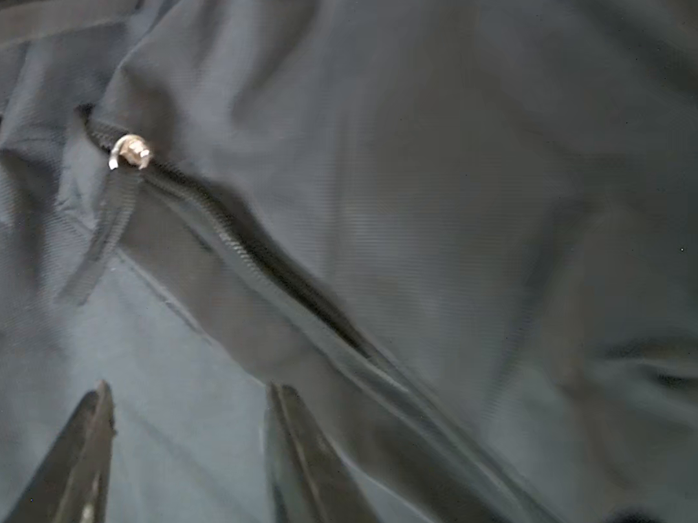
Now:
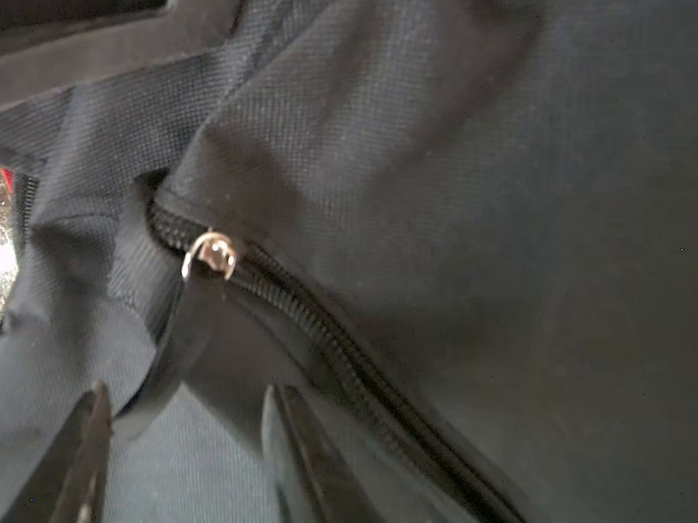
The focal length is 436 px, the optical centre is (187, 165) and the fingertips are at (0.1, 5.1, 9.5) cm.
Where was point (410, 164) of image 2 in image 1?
[257, 88]
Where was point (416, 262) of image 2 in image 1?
[268, 157]
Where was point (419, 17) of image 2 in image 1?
out of view
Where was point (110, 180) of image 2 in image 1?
[56, 115]
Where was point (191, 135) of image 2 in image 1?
[113, 73]
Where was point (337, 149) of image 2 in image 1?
[209, 80]
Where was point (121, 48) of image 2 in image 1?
[63, 13]
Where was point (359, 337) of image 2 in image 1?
[235, 212]
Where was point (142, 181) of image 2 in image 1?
[80, 109]
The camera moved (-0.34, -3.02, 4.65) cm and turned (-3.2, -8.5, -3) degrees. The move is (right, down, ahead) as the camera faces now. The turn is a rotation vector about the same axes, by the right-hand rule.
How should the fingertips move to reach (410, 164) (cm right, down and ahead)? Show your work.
Same point in image 1: (257, 88)
Lens distortion: small
Without the rotation = (257, 88) rotated by (3.2, 8.5, 3) degrees = (332, 65)
Disparity in y = 65 - 164 = -99 px
Pixels from centre = 65 - 165 = -100 px
Depth = (focal length * move down - pixels from centre * move ahead) / disparity = (436 * (-3.02) - (-100) * 4.65) / (-99) = (-1316.72 - (-465)) / (-99) = -851.72 / (-99) = 8.6 cm
Right of the camera = (x - centre x) * depth / focal length = (410 - 187) * 8.6 / 436 = 4.4 cm
Down from the camera = (y - centre y) * depth / focal length = (164 - 165) * 8.6 / 436 = 0.0 cm
From the fingertips = (right, down, depth) - fingertips = (4.4, 0.0, 8.6) - (0.1, 5.1, 9.5) = (4.3, -5.1, -0.9) cm
Between the fingers? no
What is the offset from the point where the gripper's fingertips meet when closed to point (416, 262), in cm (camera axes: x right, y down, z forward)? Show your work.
Same point in image 1: (268, 157)
Lens distortion: small
Without the rotation = (268, 157) rotated by (3.2, 8.5, 3) degrees = (339, 138)
Disparity in y = 138 - 262 = -124 px
Pixels from centre = 138 - 165 = -27 px
Depth = (focal length * move down - pixels from centre * move ahead) / disparity = (436 * (-3.02) - (-27) * 4.65) / (-124) = (-1316.72 - (-125.55)) / (-124) = -1191.17 / (-124) = 9.6 cm
Right of the camera = (x - centre x) * depth / focal length = (416 - 187) * 9.6 / 436 = 5.0 cm
Down from the camera = (y - centre y) * depth / focal length = (262 - 165) * 9.6 / 436 = 2.1 cm
From the fingertips = (right, down, depth) - fingertips = (5.0, 2.1, 9.6) - (0.1, 5.1, 9.5) = (4.9, -3.0, 0.1) cm
Between the fingers? no
